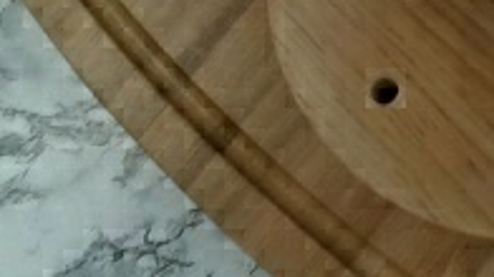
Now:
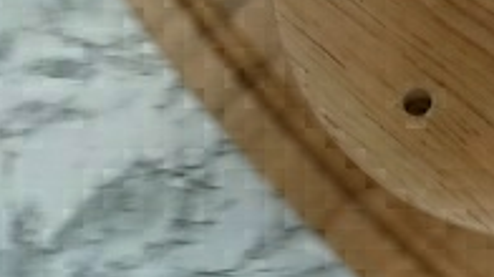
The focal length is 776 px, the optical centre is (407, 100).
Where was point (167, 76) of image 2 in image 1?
[123, 145]
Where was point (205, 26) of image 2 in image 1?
[162, 87]
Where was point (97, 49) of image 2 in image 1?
[43, 120]
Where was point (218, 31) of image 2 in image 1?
[176, 91]
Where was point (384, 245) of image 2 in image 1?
out of view
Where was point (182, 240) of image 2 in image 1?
out of view
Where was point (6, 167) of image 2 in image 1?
out of view
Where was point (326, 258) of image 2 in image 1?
out of view
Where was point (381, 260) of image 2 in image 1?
out of view
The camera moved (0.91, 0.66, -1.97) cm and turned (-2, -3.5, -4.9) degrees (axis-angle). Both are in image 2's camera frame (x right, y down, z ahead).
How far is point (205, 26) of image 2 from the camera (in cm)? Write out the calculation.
In image 1: (162, 87)
Lens distortion: small
With the camera's turn undone = (162, 87) rotated by (2, 3.5, 4.9) degrees = (216, 42)
Shift in y = 42 - 26 = 16 px
Pixels from centre = 42 - 100 = -58 px
Depth = (focal length * move down - pixels from centre * move ahead) / shift = (776 * 0.66 - (-58) * (-1.97)) / 16 = (512.16 - 114.26) / 16 = 397.9 / 16 = 24.9 cm
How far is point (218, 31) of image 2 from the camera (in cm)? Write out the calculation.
In image 1: (176, 91)
Lens distortion: small
With the camera's turn undone = (176, 91) rotated by (2, 3.5, 4.9) degrees = (229, 47)
Shift in y = 47 - 31 = 16 px
Pixels from centre = 47 - 100 = -53 px
Depth = (focal length * move down - pixels from centre * move ahead) / shift = (776 * 0.66 - (-53) * (-1.97)) / 16 = (512.16 - 104.41) / 16 = 407.75 / 16 = 25.5 cm
